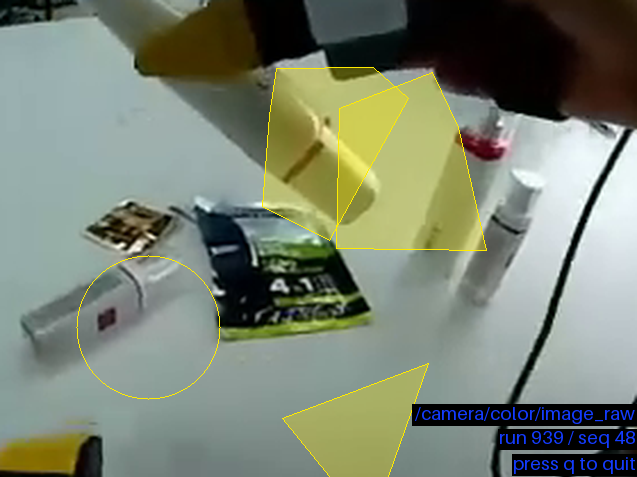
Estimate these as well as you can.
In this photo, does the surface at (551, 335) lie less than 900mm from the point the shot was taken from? Yes.
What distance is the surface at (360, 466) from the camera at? Roughly 261mm.
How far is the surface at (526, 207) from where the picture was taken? Roughly 345mm.
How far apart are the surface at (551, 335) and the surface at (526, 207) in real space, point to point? Roughly 128mm.
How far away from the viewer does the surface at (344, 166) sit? Roughly 188mm.
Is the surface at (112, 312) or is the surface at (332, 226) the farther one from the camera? The surface at (332, 226).
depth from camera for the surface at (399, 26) Roughly 142mm.
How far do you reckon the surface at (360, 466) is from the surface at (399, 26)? Roughly 236mm.
